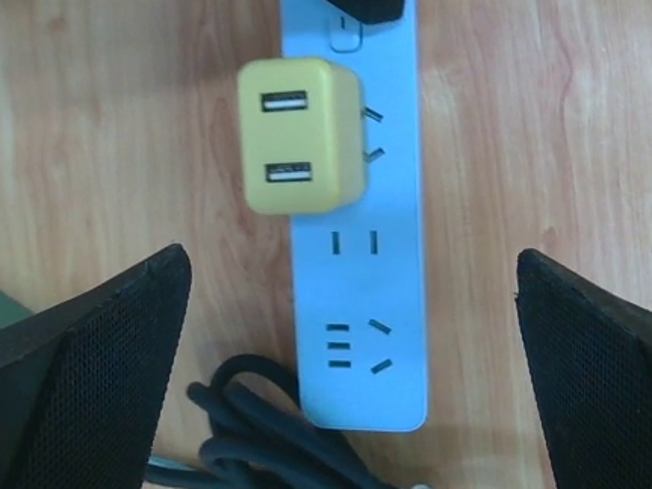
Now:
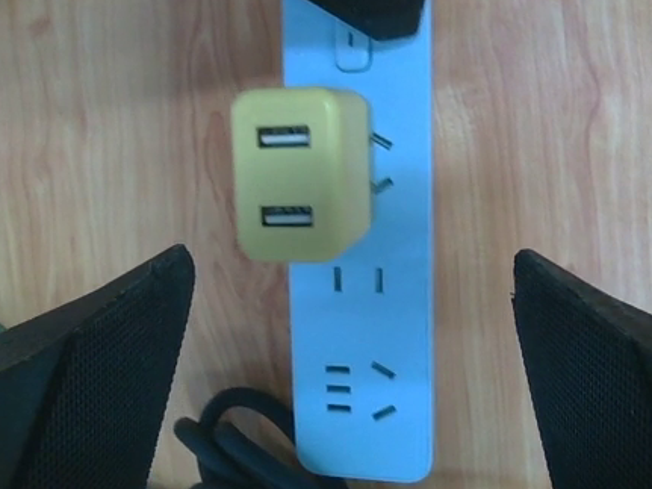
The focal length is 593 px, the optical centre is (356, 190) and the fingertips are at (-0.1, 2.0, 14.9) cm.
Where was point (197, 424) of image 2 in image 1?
[207, 388]
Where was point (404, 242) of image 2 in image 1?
[396, 208]
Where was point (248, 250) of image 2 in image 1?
[255, 205]
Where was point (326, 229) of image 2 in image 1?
[323, 183]
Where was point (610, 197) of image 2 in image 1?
[585, 164]
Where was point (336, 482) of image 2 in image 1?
[338, 436]
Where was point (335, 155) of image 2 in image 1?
[331, 118]
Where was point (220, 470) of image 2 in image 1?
[231, 425]
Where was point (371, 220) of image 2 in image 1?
[365, 185]
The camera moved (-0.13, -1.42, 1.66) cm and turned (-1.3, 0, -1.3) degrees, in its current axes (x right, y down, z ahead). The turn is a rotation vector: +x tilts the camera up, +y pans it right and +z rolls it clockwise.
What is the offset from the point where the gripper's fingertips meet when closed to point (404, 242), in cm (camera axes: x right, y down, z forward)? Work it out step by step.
Match in image 1: (396, 208)
Lens distortion: small
Without the rotation = (396, 208) rotated by (1.3, 0, 1.3) degrees = (396, 195)
Parallax in y = 195 - 242 = -47 px
Pixels from centre = 195 - 190 = 5 px
Depth = (focal length * move down - pixels from centre * move ahead) / parallax = (593 * (-1.42) - 5 * 1.66) / (-47) = (-842.06 - 8.3) / (-47) = -850.36 / (-47) = 18.1 cm
Right of the camera = (x - centre x) * depth / focal length = (404 - 356) * 18.1 / 593 = 1.5 cm
Down from the camera = (y - centre y) * depth / focal length = (242 - 190) * 18.1 / 593 = 1.6 cm
From the fingertips = (right, down, depth) - fingertips = (1.5, 1.6, 18.1) - (-0.1, 2.0, 14.9) = (1.6, -0.4, 3.2) cm
Between the fingers? no
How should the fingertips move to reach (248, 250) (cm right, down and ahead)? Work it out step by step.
Match in image 1: (255, 205)
Lens distortion: small
Without the rotation = (255, 205) rotated by (1.3, 0, 1.3) degrees = (255, 189)
Parallax in y = 189 - 250 = -61 px
Pixels from centre = 189 - 190 = -1 px
Depth = (focal length * move down - pixels from centre * move ahead) / parallax = (593 * (-1.42) - (-1) * 1.66) / (-61) = (-842.06 - (-1.66)) / (-61) = -840.4 / (-61) = 13.8 cm
Right of the camera = (x - centre x) * depth / focal length = (248 - 356) * 13.8 / 593 = -2.5 cm
Down from the camera = (y - centre y) * depth / focal length = (250 - 190) * 13.8 / 593 = 1.4 cm
From the fingertips = (right, down, depth) - fingertips = (-2.5, 1.4, 13.8) - (-0.1, 2.0, 14.9) = (-2.4, -0.6, -1.1) cm
Between the fingers? maybe
